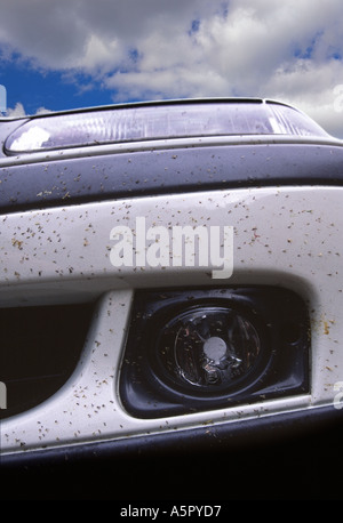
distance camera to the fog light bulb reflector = 0.815 metres
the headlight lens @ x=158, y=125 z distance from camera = 1.096 metres
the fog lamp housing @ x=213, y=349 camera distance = 0.815 metres
